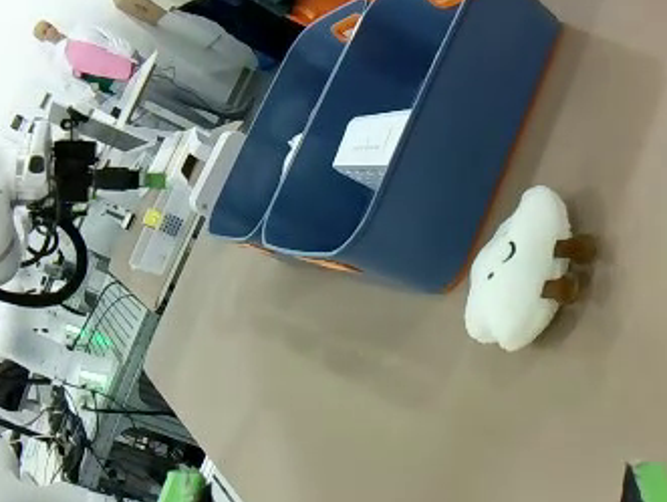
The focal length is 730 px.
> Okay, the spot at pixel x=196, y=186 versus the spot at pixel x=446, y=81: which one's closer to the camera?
The spot at pixel x=446, y=81.
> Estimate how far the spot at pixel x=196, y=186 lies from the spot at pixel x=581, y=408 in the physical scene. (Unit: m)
1.853 m.
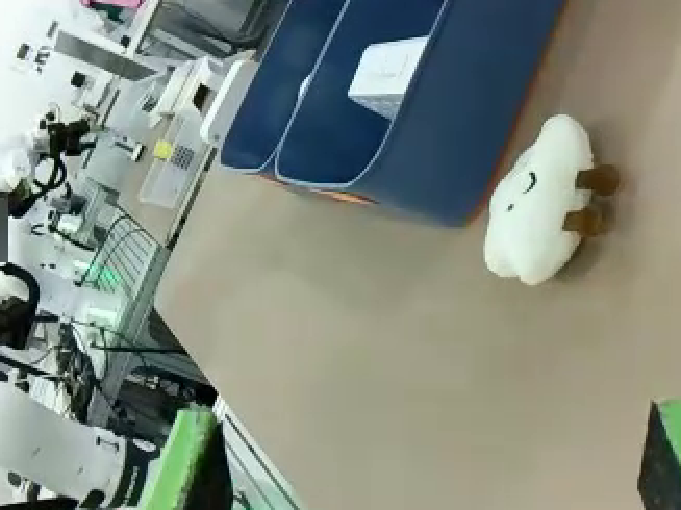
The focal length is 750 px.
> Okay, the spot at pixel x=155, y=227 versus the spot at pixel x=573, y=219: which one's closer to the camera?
The spot at pixel x=573, y=219.
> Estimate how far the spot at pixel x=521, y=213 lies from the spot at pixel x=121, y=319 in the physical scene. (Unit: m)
1.829 m.
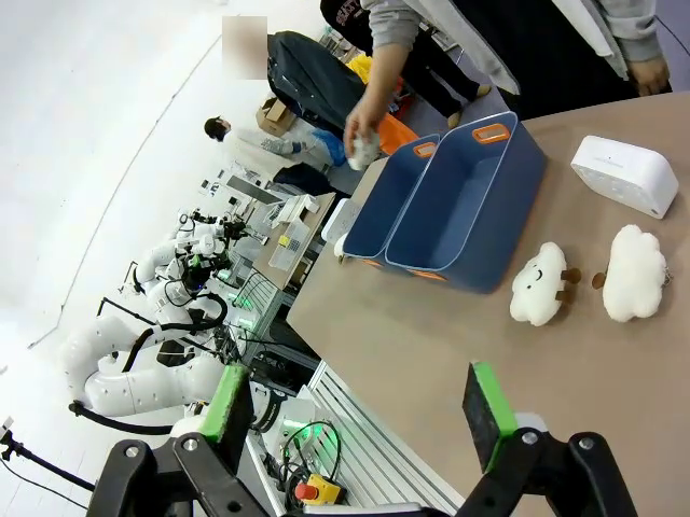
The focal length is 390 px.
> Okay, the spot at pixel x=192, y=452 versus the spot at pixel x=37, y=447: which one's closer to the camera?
The spot at pixel x=192, y=452.
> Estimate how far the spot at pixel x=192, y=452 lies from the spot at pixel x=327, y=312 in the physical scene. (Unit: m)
0.885 m.
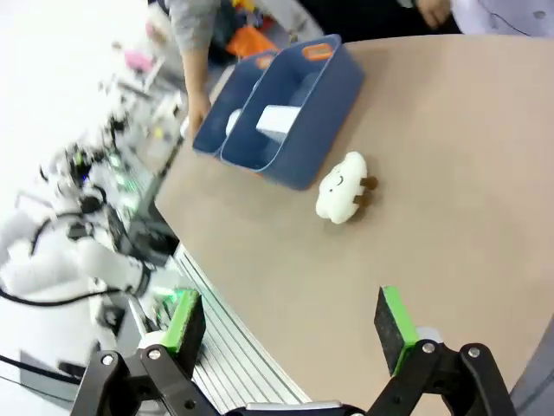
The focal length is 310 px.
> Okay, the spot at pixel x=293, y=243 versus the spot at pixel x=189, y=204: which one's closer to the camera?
The spot at pixel x=293, y=243.
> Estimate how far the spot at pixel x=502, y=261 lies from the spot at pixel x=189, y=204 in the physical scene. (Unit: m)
0.784 m.
